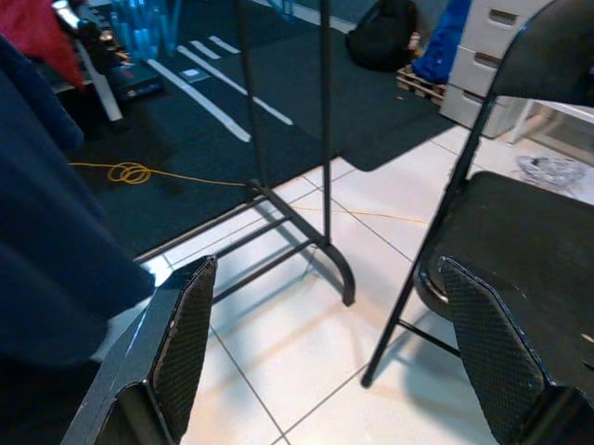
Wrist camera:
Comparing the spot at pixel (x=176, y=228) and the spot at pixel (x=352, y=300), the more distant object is the spot at pixel (x=176, y=228).
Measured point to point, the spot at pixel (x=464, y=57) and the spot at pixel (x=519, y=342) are 1.530 m apart.
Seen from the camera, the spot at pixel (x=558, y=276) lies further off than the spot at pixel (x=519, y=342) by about 0.484 m.
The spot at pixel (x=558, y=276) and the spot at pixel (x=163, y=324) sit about 0.640 m from each other.
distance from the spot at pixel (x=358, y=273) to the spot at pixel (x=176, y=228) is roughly 0.548 m
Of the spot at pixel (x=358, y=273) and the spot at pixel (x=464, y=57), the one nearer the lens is the spot at pixel (x=358, y=273).
